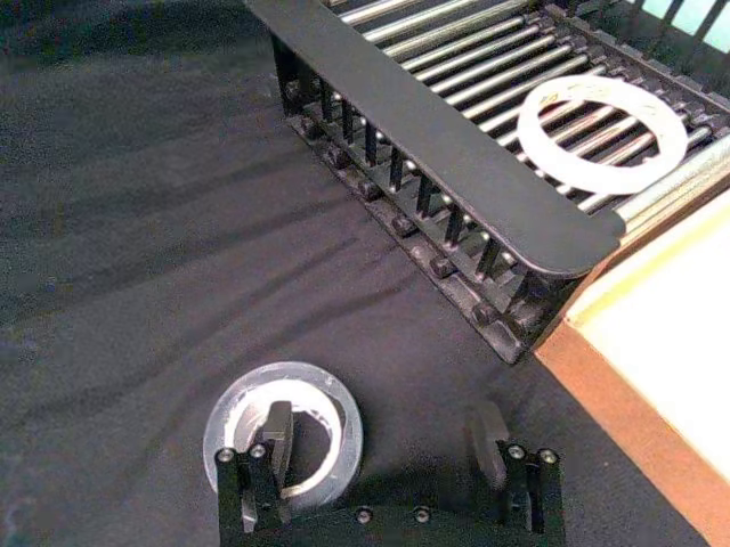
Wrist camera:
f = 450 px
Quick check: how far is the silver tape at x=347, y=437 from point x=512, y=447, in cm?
6.0 centimetres
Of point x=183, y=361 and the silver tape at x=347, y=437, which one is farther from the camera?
point x=183, y=361
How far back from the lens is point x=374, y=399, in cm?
20.2 centimetres
